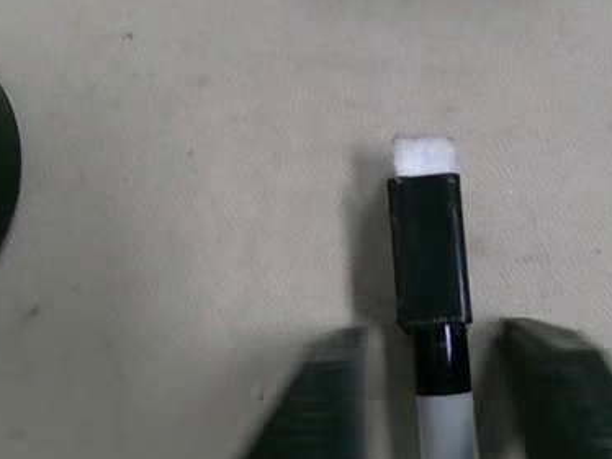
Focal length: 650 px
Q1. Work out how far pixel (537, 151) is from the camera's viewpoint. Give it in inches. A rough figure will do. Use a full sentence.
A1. Seen from the camera, pixel (537, 151) lies at a depth of 4 in.

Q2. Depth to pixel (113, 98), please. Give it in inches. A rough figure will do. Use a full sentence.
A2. From the viewpoint of this photo, pixel (113, 98) is 5 in away.

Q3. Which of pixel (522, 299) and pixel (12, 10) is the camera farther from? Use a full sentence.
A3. Of pixel (522, 299) and pixel (12, 10), the more remote from the camera is pixel (12, 10).

